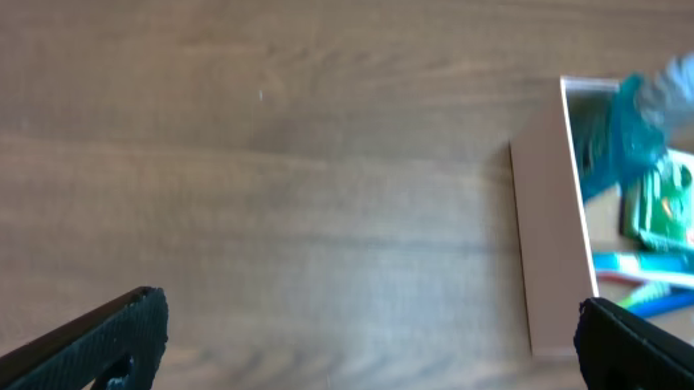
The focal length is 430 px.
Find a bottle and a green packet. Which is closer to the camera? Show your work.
Bottle: at (623, 125), depth ≈ 26.7 cm
Green packet: at (661, 212), depth ≈ 35.6 cm
Compare the depths: 26.7 < 35.6
Answer: bottle
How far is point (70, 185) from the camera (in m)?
0.359
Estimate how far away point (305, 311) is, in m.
0.333
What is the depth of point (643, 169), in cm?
26.4
